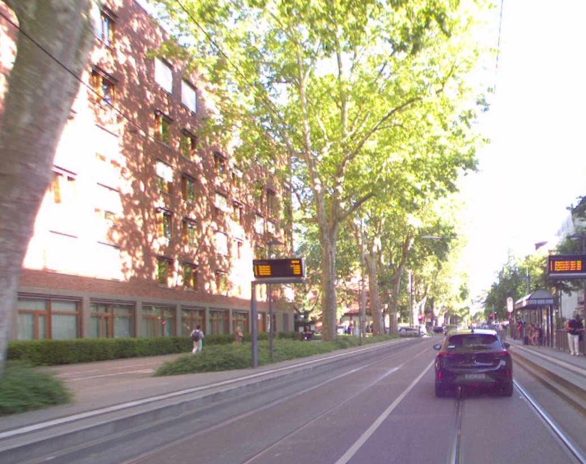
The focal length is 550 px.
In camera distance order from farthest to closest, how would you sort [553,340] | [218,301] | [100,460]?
[218,301], [553,340], [100,460]

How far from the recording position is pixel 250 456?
22.8ft

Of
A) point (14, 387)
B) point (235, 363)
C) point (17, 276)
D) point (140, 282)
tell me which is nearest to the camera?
point (14, 387)

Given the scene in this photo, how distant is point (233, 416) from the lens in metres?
10.3

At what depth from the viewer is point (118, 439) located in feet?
26.6

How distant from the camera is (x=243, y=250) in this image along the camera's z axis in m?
51.2

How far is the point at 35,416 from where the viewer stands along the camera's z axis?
9.57 meters

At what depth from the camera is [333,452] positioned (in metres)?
6.54

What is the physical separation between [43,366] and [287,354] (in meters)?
12.7

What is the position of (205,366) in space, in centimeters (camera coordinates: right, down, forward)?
(-263, 438, 1916)

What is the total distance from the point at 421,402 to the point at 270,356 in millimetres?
11401

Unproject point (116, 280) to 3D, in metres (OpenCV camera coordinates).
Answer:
(-8.98, 2.90, 34.15)

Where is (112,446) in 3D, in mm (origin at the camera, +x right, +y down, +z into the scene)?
(-2278, 2838, 7955)

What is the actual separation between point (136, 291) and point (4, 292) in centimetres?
2588

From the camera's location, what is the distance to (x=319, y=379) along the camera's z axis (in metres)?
16.6

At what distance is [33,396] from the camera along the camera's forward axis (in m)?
10.1

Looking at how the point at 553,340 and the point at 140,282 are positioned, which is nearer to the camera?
the point at 553,340

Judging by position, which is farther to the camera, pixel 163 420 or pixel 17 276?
pixel 17 276

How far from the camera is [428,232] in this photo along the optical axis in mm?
51437

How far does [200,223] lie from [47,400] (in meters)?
34.0

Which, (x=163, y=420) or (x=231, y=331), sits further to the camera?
(x=231, y=331)

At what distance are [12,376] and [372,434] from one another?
608 centimetres

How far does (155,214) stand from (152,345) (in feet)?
31.0
